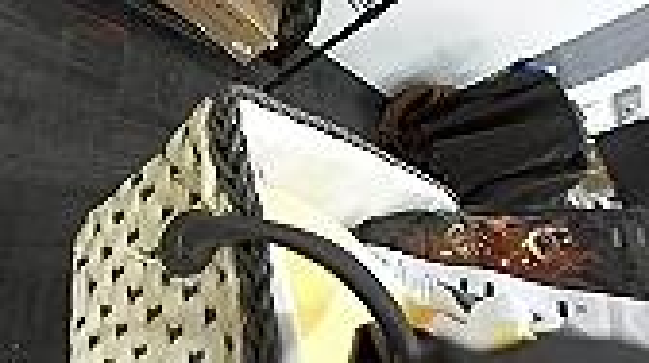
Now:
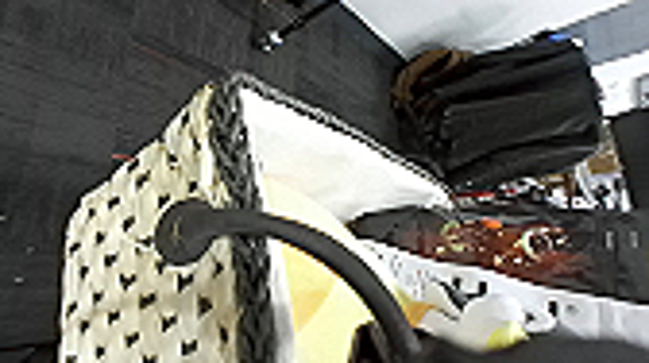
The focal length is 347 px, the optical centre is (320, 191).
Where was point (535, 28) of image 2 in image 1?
[509, 59]
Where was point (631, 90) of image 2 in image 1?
[612, 106]
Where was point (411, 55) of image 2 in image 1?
[393, 94]
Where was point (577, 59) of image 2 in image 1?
[552, 89]
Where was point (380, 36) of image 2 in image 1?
[362, 78]
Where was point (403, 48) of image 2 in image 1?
[385, 86]
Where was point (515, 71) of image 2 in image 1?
[496, 104]
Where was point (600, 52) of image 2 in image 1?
[575, 75]
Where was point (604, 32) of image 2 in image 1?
[577, 57]
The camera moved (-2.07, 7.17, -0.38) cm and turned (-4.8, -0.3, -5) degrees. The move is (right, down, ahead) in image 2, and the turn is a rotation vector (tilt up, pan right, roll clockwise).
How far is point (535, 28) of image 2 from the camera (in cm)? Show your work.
In image 1: (509, 59)
Lens distortion: small
With the camera's turn undone = (509, 59) rotated by (4.8, 0.3, 5) degrees = (530, 42)
Disparity in y = 42 − 28 = 14 px
Pixels from centre = 42 − 191 = -149 px
Depth = (focal length × move down − pixels from centre × move ahead) ÷ disparity = (347 × 7.17 − (-149) × (-0.38)) ÷ 14 = (2487.99 − 56.62) ÷ 14 = 2431.37 ÷ 14 = 173.7 cm
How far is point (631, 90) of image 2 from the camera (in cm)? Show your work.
In image 1: (612, 106)
Lens distortion: small
With the camera's turn undone = (612, 106) rotated by (4.8, 0.3, 5) degrees = (629, 101)
Disparity in y = 101 − 90 = 11 px
Pixels from centre = 101 − 191 = -90 px
Depth = (focal length × move down − pixels from centre × move ahead) ÷ disparity = (347 × 7.17 − (-90) × (-0.38)) ÷ 11 = (2487.99 − 34.2) ÷ 11 = 2453.79 ÷ 11 = 223.1 cm
